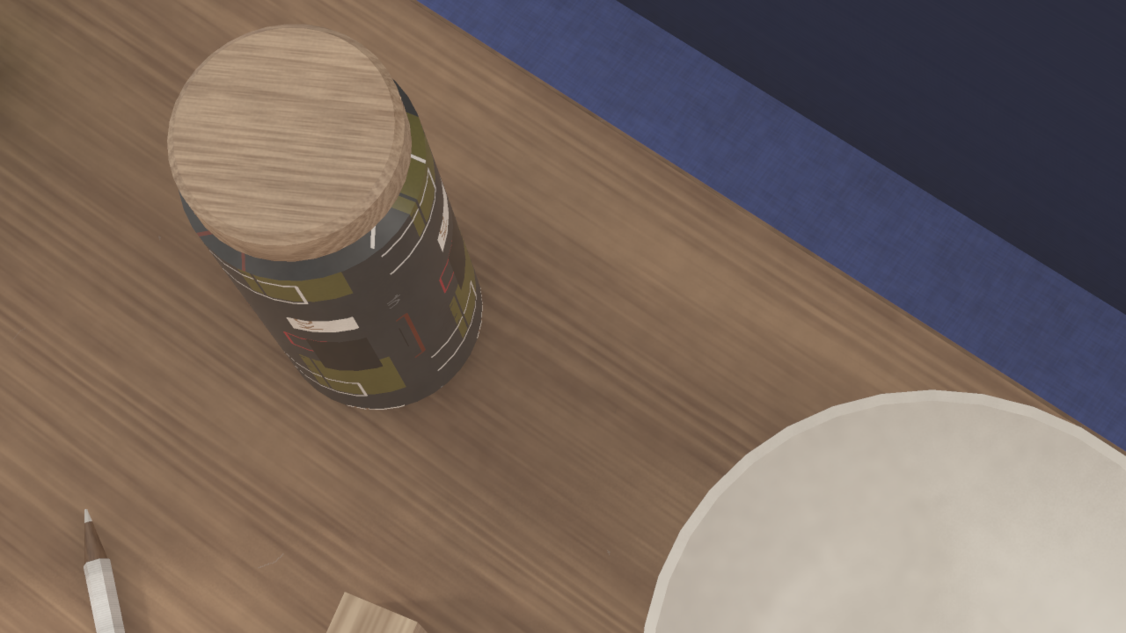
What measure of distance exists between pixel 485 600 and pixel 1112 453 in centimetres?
18.1

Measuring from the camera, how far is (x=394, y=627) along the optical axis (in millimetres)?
542

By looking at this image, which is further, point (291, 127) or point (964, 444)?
point (964, 444)

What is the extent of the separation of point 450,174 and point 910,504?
0.571 ft

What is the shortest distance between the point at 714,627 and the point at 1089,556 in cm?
10.5

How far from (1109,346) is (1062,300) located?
4.1 centimetres

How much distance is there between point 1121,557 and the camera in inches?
20.82

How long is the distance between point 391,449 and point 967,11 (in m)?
0.54

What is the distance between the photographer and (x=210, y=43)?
62.7 cm

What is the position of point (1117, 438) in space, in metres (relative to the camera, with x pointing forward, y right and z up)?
(1.189, 0.338, -0.074)

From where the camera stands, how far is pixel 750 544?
1.768 ft

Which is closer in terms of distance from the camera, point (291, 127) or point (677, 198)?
point (291, 127)

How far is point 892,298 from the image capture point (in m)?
1.23

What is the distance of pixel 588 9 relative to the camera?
4.280 feet

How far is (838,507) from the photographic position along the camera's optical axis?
54.7 centimetres

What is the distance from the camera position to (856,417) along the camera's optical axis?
52.5 cm

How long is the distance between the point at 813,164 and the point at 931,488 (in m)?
0.73

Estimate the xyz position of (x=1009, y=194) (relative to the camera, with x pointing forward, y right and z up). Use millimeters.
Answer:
(1170, 267, 73)

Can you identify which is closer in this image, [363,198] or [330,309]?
[363,198]

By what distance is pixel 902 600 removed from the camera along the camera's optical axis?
0.55 meters

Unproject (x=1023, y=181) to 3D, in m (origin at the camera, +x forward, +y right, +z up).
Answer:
(1.142, 0.269, 0.079)

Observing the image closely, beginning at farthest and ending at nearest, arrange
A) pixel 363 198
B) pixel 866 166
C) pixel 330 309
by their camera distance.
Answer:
pixel 866 166 > pixel 330 309 > pixel 363 198

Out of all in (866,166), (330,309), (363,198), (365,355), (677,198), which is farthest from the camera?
(866,166)
